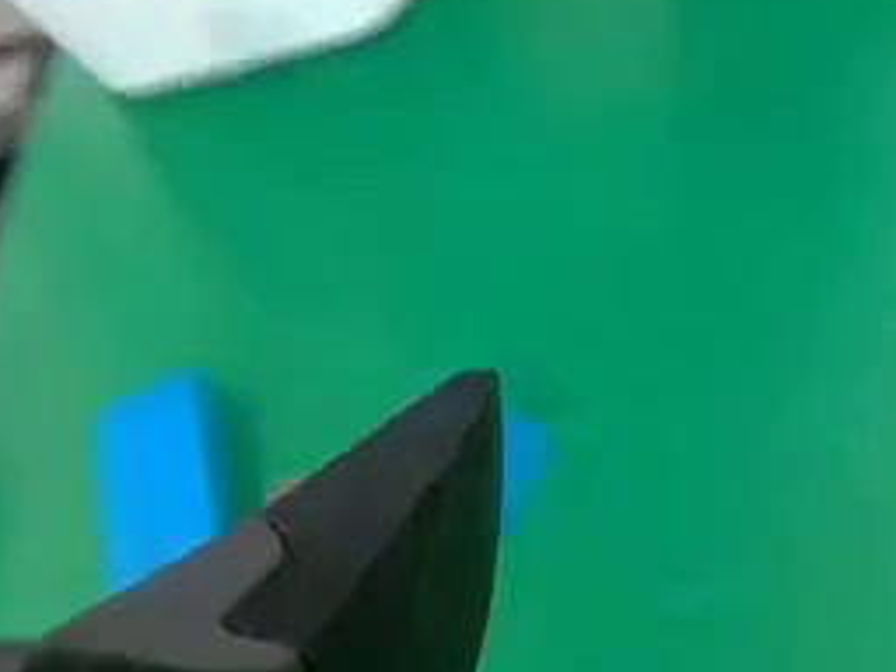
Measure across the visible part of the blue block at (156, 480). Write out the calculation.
True span ≈ 3.1 cm
Edge pixels: (102, 491), (232, 465)
Span in pixels = √((232 - 102)² + (491 - 465)²) = 133 px
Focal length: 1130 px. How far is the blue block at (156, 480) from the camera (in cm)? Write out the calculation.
Distance = focal length × true span / span in pixels = 1130 × 3.1 / 133 = 26.3 cm
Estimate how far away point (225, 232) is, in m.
0.34
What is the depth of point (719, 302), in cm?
27.3
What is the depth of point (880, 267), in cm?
26.5
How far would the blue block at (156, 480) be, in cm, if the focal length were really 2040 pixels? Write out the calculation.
Distance = focal length × true span / span in pixels = 2040 × 3.1 / 133 = 47.5 cm
